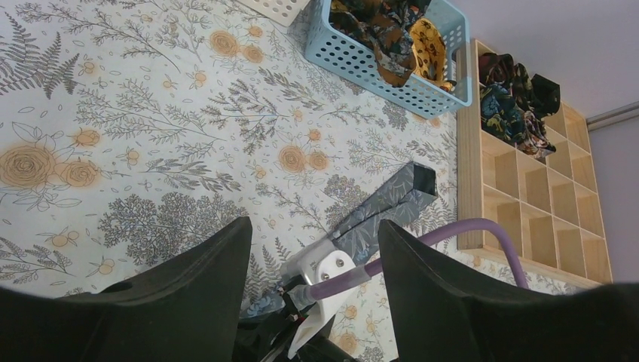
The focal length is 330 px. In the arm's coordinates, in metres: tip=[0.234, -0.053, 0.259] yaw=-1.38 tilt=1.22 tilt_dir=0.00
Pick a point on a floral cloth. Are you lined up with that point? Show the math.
Floral cloth: at (178, 128)
Where the gripper would land if lowered vertically: (211, 260)
Gap right in the image: about -0.054 m
Gap up in the image: about 0.149 m
Image right, in the arm's axes = (cos(yaw), sin(yaw)) = (cos(-1.38), sin(-1.38)) = (0.190, -0.982)
Image up, in the arm's axes = (-sin(yaw), cos(yaw)) = (0.982, 0.190)
Move = gap right * image right + gap up * image up = -0.054 * (0.190, -0.982) + 0.149 * (0.982, 0.190) = (0.136, 0.081) m
Goal = tip + move = (0.234, -0.053) + (0.136, 0.081) = (0.370, 0.028) m
Distance to move = sqrt(0.136^2 + 0.081^2) = 0.158 m
Lined up (within 0.02 m)? 0.158 >= 0.02, so no
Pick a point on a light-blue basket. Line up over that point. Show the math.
Light-blue basket: at (334, 50)
Where the gripper would land if lowered vertically: (211, 260)
Gap right in the image: about 0.132 m
Gap up in the image: about 0.297 m
Image right, in the arm's axes = (cos(yaw), sin(yaw)) = (cos(-1.38), sin(-1.38)) = (0.190, -0.982)
Image up, in the arm's axes = (-sin(yaw), cos(yaw)) = (0.982, 0.190)
Move = gap right * image right + gap up * image up = 0.132 * (0.190, -0.982) + 0.297 * (0.982, 0.190) = (0.317, -0.073) m
Goal = tip + move = (0.234, -0.053) + (0.317, -0.073) = (0.551, -0.126) m
Distance to move = sqrt(0.317^2 + (-0.073)^2) = 0.325 m
Already lined up (within 0.02 m)? 0.325 >= 0.02, so no
